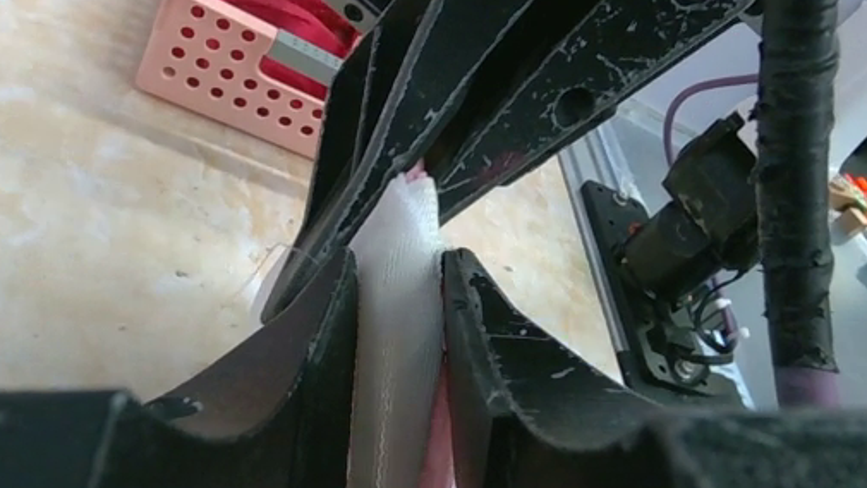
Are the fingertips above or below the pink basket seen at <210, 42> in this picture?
The fingertips appear below the pink basket seen at <210, 42> in the picture.

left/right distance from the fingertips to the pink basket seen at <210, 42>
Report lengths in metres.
0.107 metres to the left, approximately.

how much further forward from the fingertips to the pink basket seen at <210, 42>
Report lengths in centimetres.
Roughly 23.9 centimetres ahead of the tips.

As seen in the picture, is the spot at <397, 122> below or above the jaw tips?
The spot at <397, 122> appears above the jaw tips in the picture.

